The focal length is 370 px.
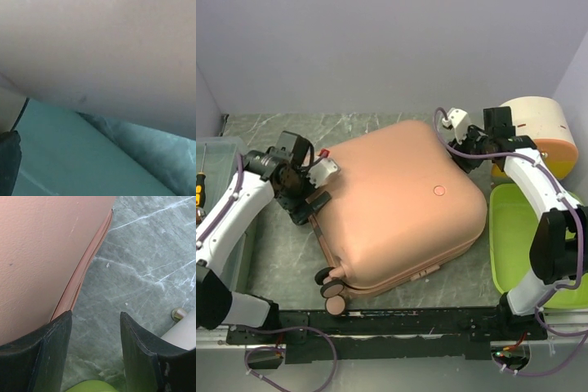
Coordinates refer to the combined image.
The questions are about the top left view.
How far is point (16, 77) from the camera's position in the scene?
80 millimetres

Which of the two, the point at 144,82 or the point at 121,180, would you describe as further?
the point at 121,180

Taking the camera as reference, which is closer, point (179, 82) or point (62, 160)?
point (179, 82)

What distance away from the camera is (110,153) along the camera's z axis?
0.341 m

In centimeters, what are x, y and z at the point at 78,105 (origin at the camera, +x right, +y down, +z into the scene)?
(-0.4, 0.2, 8.3)

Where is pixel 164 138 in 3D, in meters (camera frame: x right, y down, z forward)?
(0.063, 0.039, 0.343)

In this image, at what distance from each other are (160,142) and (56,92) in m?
0.280

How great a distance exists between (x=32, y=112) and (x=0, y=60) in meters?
0.233

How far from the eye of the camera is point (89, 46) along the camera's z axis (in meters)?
0.063

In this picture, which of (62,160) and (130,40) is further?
(62,160)

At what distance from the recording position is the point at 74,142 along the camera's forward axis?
317mm

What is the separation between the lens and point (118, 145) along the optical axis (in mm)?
366

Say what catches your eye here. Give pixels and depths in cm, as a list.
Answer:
- shell (181, 0): 5.1 cm

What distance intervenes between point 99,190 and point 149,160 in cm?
8.3

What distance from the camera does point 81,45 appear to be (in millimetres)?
64

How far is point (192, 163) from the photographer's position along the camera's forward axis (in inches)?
13.73

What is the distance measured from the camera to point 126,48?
6.1 centimetres

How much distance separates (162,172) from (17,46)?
1.055ft
